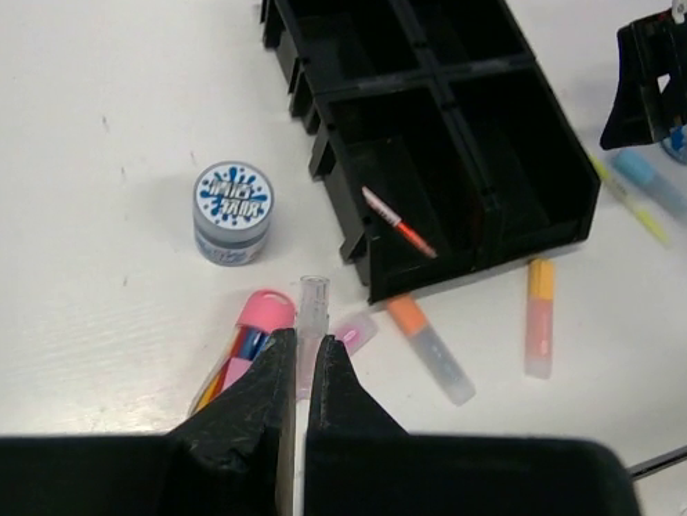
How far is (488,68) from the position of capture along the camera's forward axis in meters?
0.529

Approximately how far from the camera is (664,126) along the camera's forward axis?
470 mm

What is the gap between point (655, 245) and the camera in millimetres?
595

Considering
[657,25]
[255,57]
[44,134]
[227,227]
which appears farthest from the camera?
[255,57]

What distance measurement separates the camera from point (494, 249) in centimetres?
49.3

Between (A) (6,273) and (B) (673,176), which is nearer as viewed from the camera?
(A) (6,273)

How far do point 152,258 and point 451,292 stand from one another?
273 mm

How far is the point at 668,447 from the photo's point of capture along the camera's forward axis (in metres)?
0.505

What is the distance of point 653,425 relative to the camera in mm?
510

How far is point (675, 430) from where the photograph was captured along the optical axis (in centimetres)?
51.3

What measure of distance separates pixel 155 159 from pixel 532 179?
0.380 meters

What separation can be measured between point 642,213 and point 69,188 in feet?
1.924

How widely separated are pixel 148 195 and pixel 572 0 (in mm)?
597

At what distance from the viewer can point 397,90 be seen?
496 mm

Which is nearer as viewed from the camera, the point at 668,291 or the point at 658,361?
the point at 658,361

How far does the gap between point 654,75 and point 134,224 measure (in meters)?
0.458

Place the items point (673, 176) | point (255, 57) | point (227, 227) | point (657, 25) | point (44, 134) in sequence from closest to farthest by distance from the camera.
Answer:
point (227, 227) < point (657, 25) < point (44, 134) < point (255, 57) < point (673, 176)

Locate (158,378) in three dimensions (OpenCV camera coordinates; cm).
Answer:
(-14.9, 9.7, 42.8)

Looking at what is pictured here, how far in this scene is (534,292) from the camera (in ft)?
1.731

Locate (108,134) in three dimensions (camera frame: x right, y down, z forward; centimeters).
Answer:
(-21.7, -11.3, 50.0)

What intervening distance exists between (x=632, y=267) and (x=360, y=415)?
57.5cm

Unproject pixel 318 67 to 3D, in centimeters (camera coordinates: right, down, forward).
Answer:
(-2.7, -20.1, 58.2)
